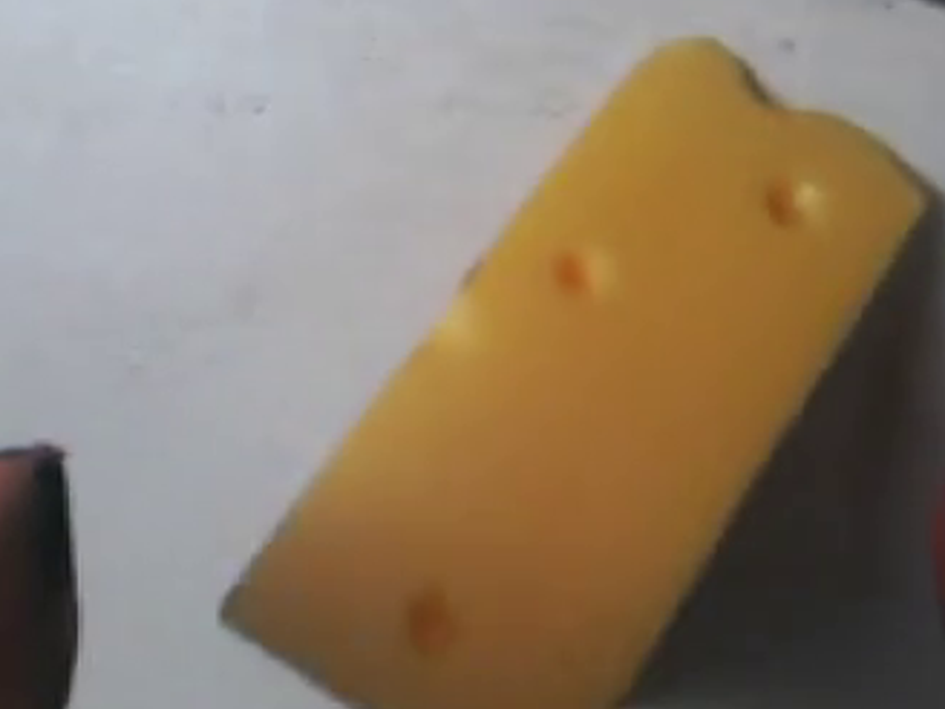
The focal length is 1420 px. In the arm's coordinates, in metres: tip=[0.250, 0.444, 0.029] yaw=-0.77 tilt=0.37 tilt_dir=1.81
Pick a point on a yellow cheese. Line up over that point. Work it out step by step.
Yellow cheese: pixel (485, 563)
Spot straight below the gripper: (527, 551)
Offset right in the picture: about -0.004 m
Offset up in the picture: about -0.001 m
Picture right, in the arm's axes = (cos(yaw), sin(yaw)) = (cos(-0.77), sin(-0.77)) = (0.718, -0.696)
Picture up, in the arm's axes = (-sin(yaw), cos(yaw)) = (0.696, 0.718)
Move = offset right * picture right + offset up * picture up = -0.004 * (0.718, -0.696) + (-0.001) * (0.696, 0.718) = (-0.004, 0.002) m
Goal = tip + move = (0.250, 0.444) + (-0.004, 0.002) = (0.246, 0.446) m
Length of the move = sqrt((-0.004)^2 + 0.002^2) = 0.004 m
Lined up before moving (within 0.02 m)? 0.004 < 0.02, so yes
